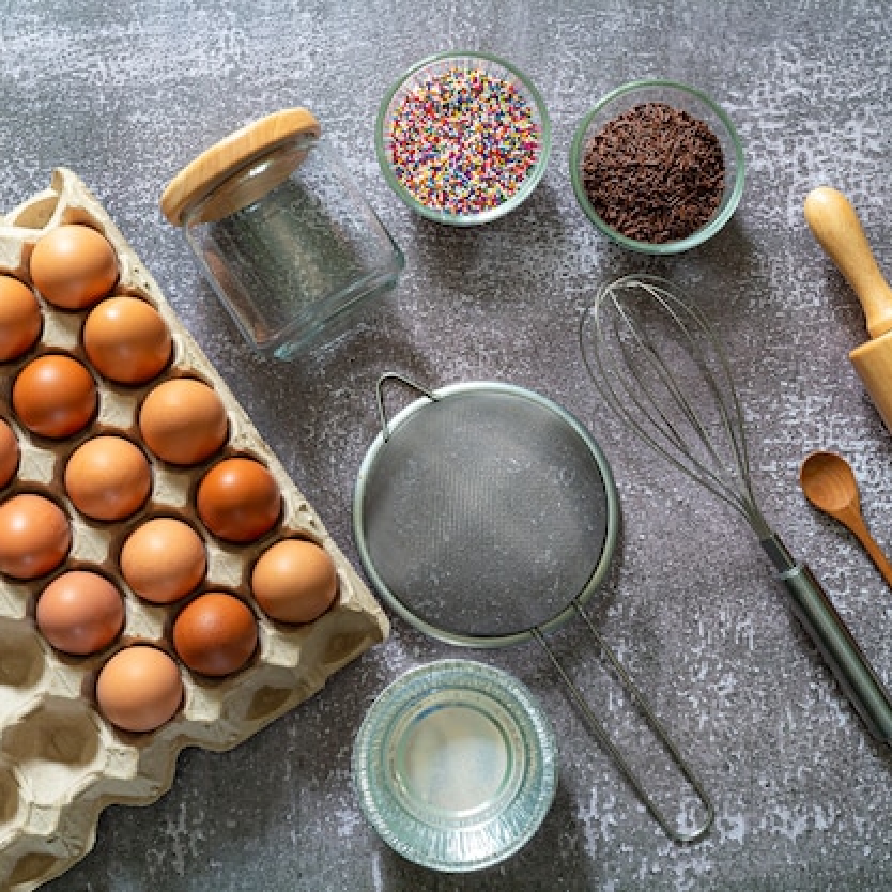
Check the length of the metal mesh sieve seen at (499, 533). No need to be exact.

11 inches

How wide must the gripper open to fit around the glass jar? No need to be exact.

3 inches

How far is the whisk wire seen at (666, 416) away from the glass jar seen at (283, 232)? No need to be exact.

9 inches

